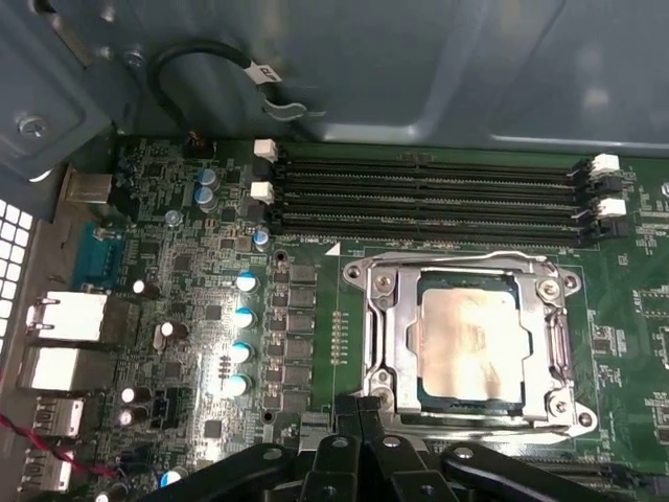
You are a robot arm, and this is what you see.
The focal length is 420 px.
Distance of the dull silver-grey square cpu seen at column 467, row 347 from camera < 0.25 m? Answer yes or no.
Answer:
Yes.
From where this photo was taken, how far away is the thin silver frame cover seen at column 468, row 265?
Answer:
0.179 m.
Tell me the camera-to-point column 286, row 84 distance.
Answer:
0.166 m.
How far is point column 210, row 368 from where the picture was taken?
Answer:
0.169 m.
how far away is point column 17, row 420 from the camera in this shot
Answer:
0.141 m.
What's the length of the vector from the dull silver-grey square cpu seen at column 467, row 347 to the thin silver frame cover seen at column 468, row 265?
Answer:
0.036 m.
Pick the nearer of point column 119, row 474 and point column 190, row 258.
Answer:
Point column 119, row 474.
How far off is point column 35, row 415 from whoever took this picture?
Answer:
0.148 m.
